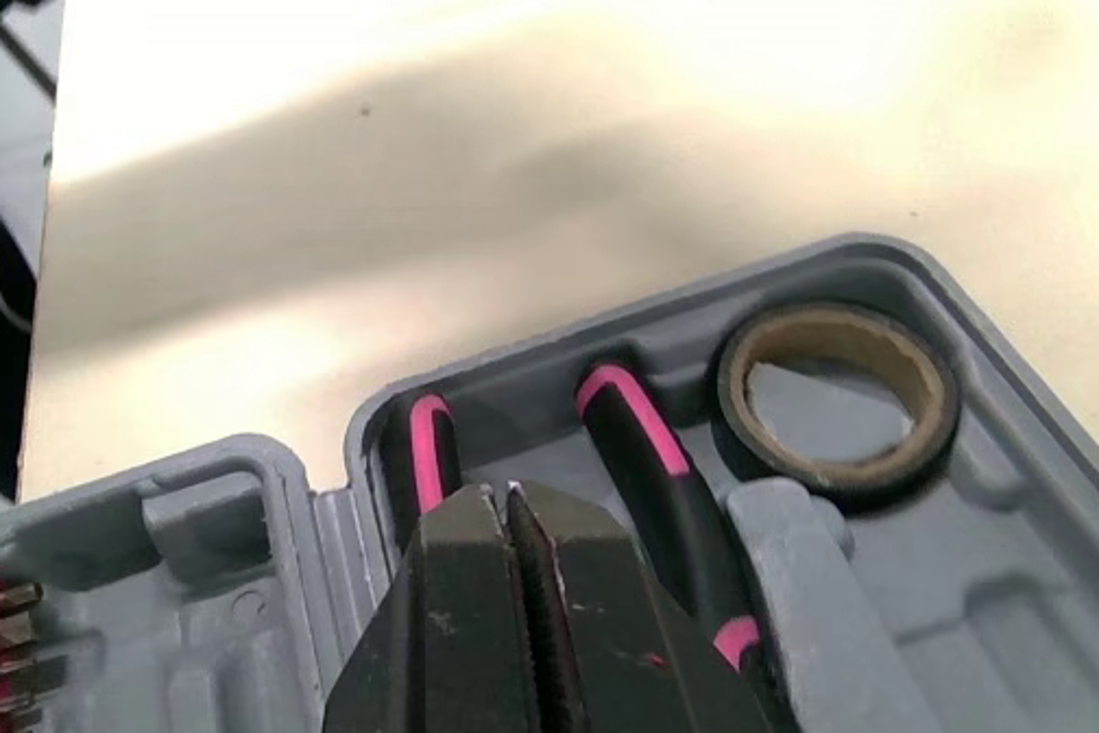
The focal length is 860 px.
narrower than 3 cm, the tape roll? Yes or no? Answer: No.
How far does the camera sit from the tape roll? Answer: Roughly 16.5 cm.
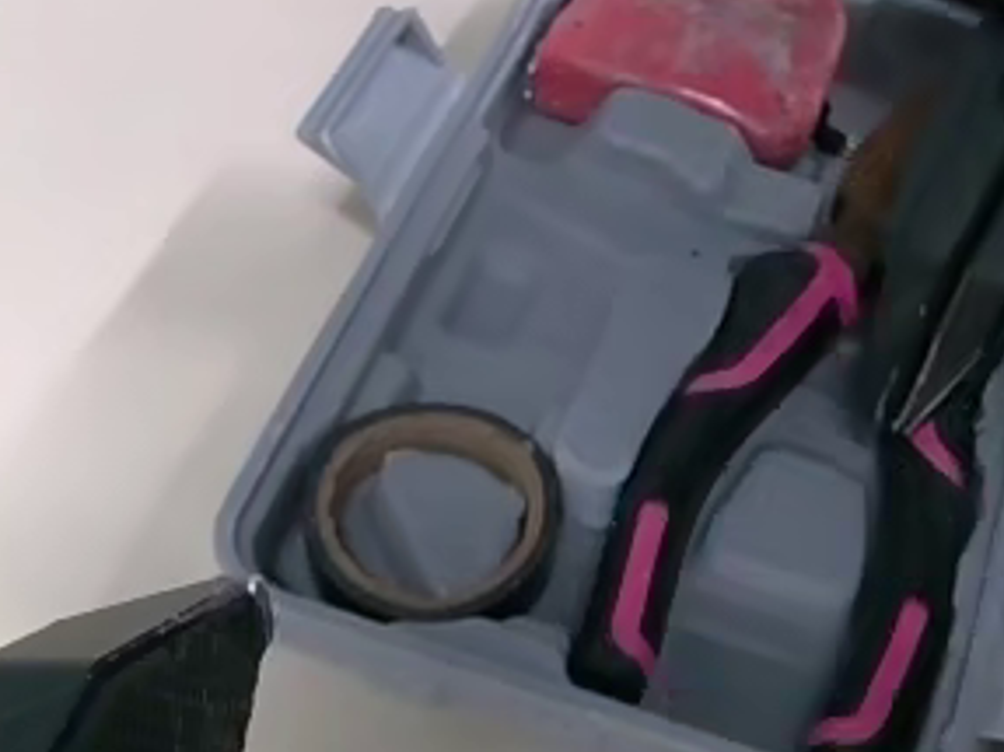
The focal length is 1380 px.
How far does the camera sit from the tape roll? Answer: Roughly 23.7 cm.
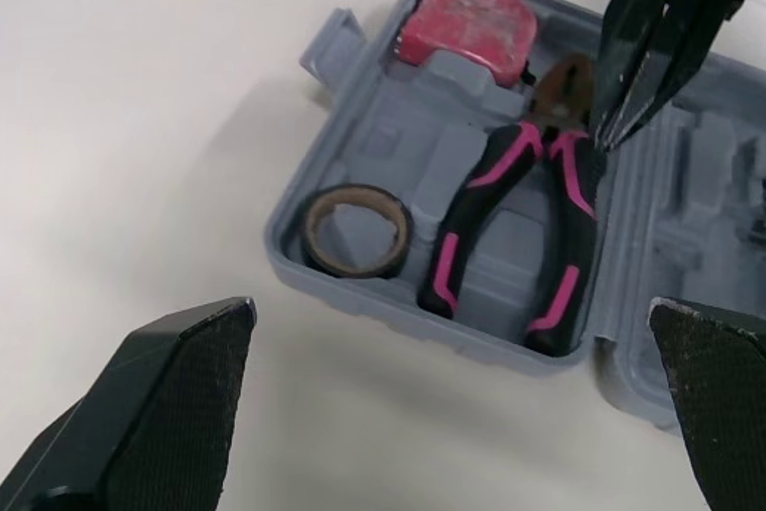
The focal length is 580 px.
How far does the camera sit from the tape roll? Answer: Roughly 22.7 cm.
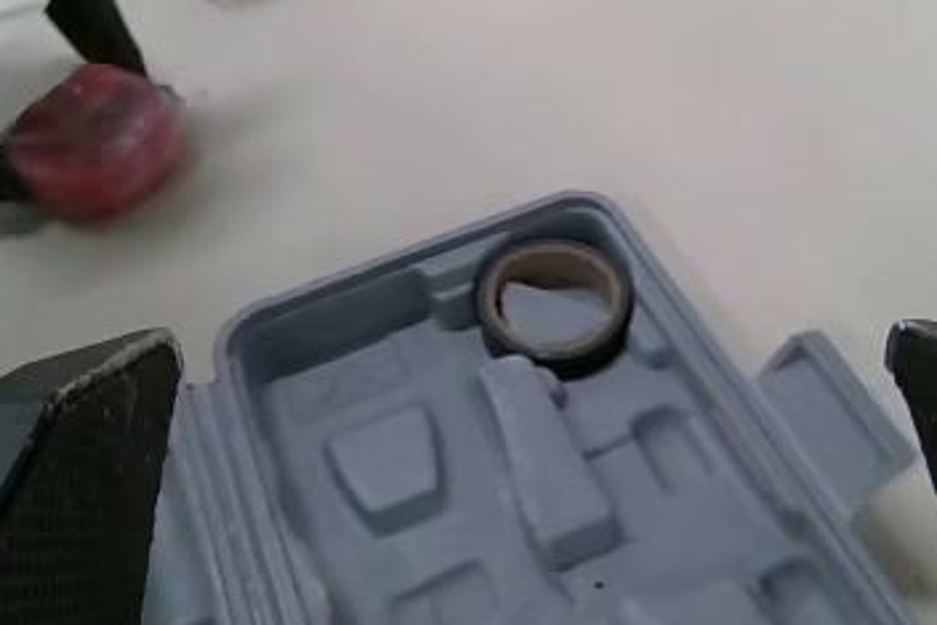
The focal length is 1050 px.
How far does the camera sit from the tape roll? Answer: Roughly 29.9 cm.
